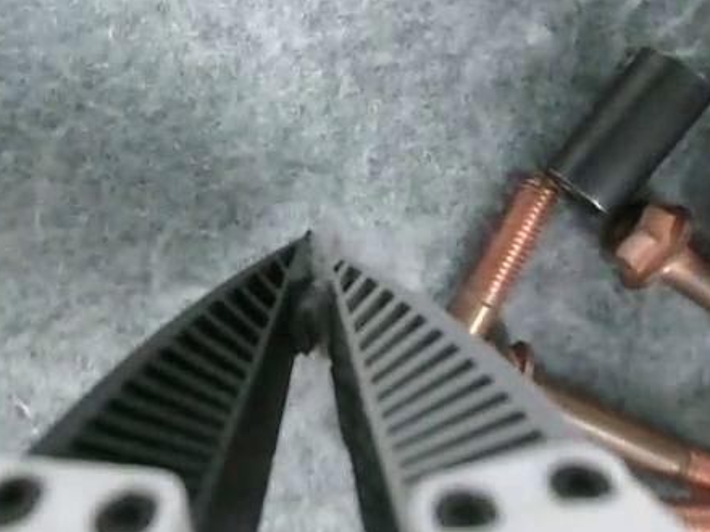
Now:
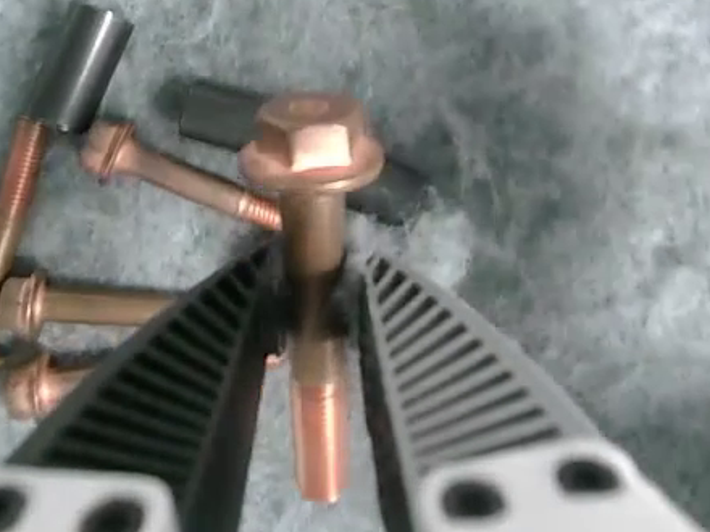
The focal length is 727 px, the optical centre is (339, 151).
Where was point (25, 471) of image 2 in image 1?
on the gripper
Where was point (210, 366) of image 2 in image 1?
on the gripper
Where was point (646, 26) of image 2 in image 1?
out of view
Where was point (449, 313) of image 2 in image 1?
on the gripper
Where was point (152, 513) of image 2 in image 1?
on the gripper
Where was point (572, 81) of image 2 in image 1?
out of view
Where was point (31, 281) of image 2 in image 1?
hidden
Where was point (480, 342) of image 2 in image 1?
on the gripper
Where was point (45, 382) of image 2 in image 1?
hidden
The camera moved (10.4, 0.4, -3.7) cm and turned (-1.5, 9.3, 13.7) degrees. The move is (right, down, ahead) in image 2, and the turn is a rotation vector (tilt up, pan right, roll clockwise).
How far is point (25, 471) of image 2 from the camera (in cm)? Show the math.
Same point in image 1: it moves with the camera, so can't triangulate
Estimated depth: about 7.6 cm
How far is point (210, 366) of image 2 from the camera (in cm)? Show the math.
Same point in image 1: it moves with the camera, so can't triangulate
Estimated depth: about 9.8 cm
